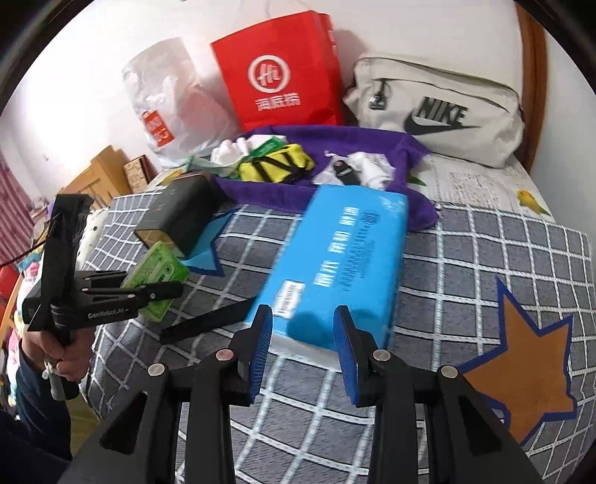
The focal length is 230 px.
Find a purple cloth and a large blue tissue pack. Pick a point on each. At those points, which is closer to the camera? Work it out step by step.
Purple cloth: at (402, 150), depth: about 28.4 cm
Large blue tissue pack: at (342, 256), depth: about 15.8 cm
Compare the depths: 15.8 < 28.4
Closer to the camera: large blue tissue pack
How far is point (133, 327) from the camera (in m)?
0.22
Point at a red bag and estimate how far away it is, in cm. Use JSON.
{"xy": [280, 66], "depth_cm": 32.4}
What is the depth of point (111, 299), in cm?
13.6
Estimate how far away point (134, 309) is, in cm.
14.9
